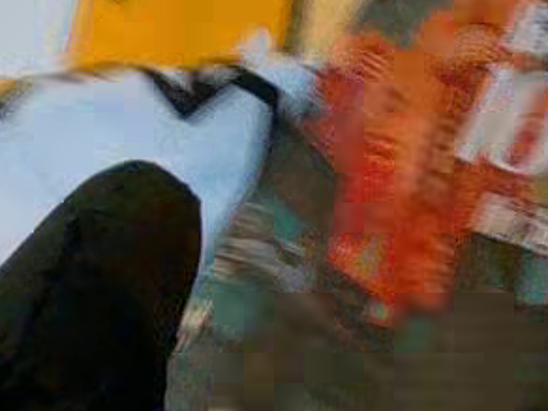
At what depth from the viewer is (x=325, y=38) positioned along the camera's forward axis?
0.212m

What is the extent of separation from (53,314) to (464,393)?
9.1cm

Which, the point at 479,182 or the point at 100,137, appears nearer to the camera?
the point at 479,182

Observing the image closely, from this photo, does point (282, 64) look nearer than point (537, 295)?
No

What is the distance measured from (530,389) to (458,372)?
0.048 feet

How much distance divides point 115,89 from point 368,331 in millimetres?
119

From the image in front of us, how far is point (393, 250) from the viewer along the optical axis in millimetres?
163

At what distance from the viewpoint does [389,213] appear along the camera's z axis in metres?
0.168

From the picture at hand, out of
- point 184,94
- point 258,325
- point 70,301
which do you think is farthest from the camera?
point 184,94

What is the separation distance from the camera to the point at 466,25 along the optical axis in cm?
17.5

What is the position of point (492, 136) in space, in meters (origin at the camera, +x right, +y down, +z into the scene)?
(0.047, -0.015, 0.157)

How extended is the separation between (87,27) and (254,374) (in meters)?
0.149

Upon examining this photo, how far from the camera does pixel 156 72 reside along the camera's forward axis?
23.5cm

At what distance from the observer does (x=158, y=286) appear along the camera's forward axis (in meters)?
0.086

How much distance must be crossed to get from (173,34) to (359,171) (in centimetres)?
9.7

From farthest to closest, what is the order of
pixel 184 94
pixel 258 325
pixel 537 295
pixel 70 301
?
pixel 184 94 → pixel 258 325 → pixel 537 295 → pixel 70 301

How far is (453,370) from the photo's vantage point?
0.469 ft

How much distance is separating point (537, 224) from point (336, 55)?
81 mm

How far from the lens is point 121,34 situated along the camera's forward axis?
256 millimetres

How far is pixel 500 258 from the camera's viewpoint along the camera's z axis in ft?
0.479

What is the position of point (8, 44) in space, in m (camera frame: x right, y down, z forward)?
(-0.128, -0.080, 0.390)

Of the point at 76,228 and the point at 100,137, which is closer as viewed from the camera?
the point at 76,228

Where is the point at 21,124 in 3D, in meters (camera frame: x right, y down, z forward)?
(-0.074, -0.025, 0.240)
